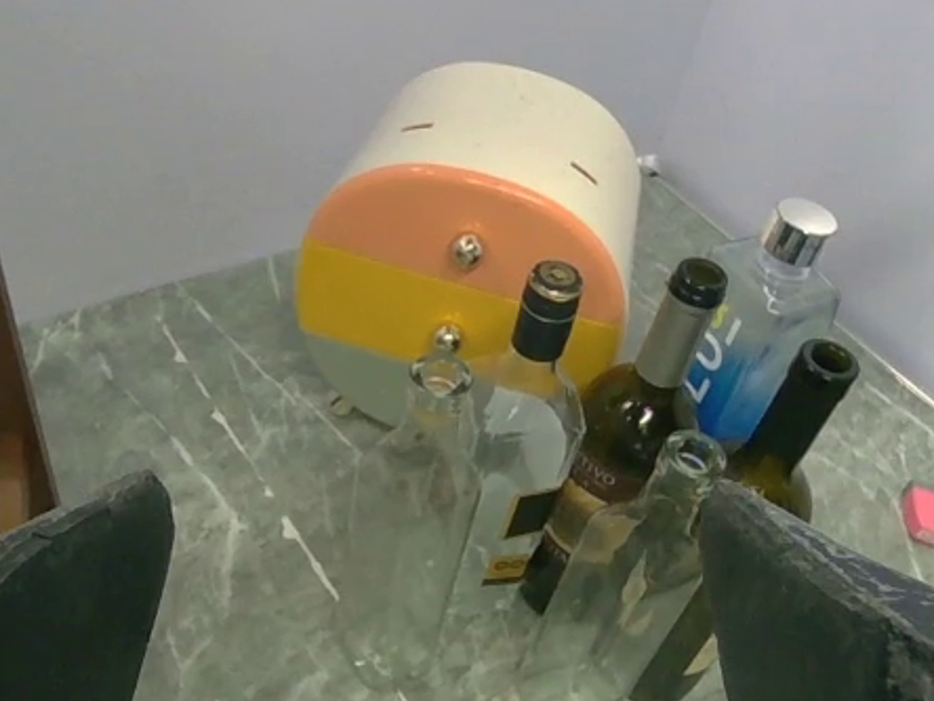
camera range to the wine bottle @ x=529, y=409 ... 495 mm.
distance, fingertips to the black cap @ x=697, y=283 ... 331 mm.
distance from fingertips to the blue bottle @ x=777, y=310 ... 380 mm.
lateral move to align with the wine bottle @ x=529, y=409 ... 37 mm to the right.
